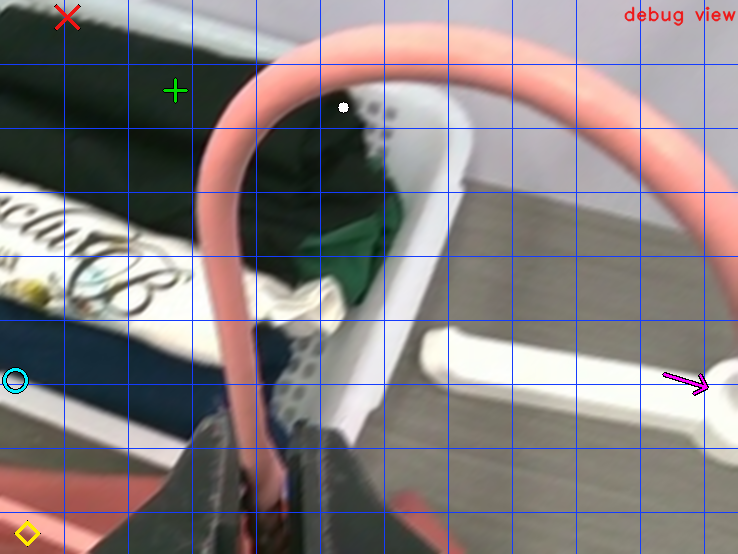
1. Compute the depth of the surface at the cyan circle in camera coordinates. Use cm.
Looks like 42.4 cm.
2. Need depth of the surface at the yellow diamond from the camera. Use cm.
Roughly 46.8 cm.
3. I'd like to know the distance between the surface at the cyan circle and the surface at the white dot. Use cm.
23.5 cm or so.
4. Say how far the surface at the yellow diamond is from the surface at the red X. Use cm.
Around 30.8 cm, point to point.
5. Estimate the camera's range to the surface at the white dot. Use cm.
The depth is 53.0 cm.
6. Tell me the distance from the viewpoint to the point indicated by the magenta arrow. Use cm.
54.0 cm or so.
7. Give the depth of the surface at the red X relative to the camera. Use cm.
Looks like 56.0 cm.
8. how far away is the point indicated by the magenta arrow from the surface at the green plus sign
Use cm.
Around 34.7 cm, point to point.
